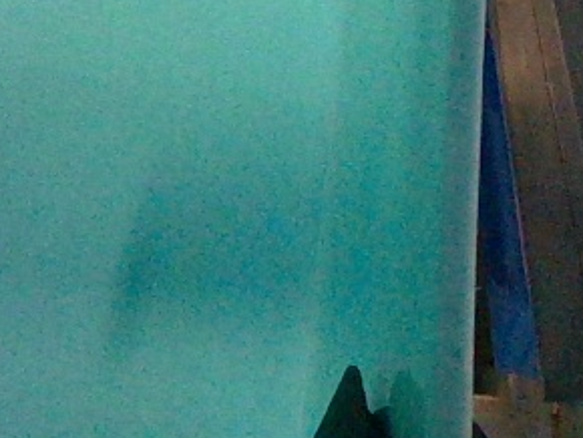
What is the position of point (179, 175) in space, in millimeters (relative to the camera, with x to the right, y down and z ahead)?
(-26, -10, 191)

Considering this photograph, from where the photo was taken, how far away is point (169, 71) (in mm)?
200

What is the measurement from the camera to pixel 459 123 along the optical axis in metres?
0.09

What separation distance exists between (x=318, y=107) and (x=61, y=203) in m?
0.07

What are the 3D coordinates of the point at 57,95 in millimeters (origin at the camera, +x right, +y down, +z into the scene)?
(-56, -30, 195)

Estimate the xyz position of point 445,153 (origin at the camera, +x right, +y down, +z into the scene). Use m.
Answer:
(0.017, -0.007, 0.088)

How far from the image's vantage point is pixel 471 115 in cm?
8.6

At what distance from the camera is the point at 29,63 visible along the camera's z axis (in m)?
0.20

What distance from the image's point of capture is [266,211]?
191 millimetres

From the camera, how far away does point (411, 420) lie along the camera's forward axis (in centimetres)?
8.3

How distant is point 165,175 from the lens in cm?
19.1

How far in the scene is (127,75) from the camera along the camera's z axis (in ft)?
0.65

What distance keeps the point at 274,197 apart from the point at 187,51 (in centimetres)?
4.4

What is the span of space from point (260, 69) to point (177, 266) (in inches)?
2.16

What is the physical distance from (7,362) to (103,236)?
0.03 meters

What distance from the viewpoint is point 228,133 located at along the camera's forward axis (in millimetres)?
196
